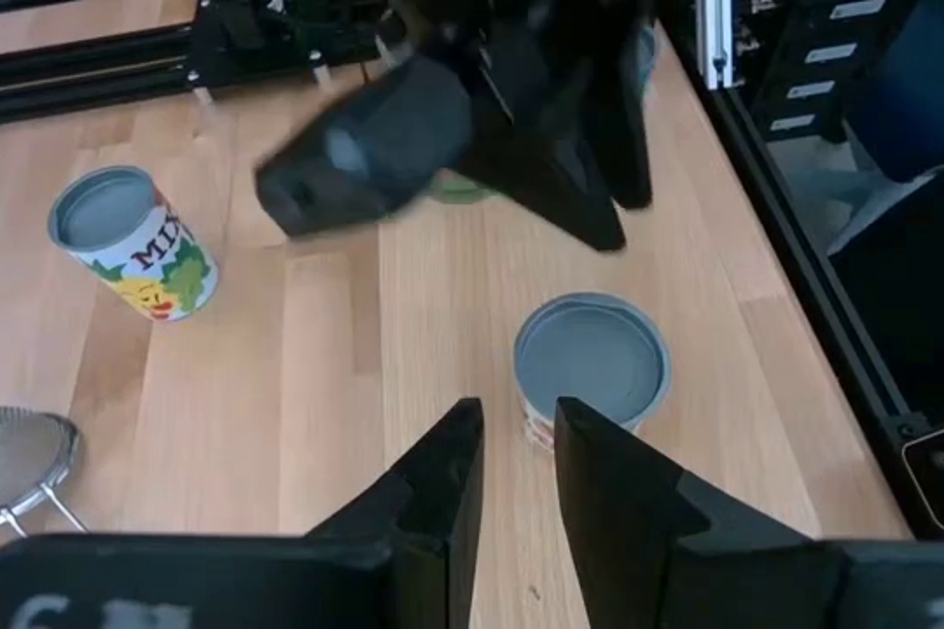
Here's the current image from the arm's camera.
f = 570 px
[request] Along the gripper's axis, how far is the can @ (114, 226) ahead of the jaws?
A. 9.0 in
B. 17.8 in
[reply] A. 9.0 in
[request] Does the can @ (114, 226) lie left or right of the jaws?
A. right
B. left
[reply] B. left
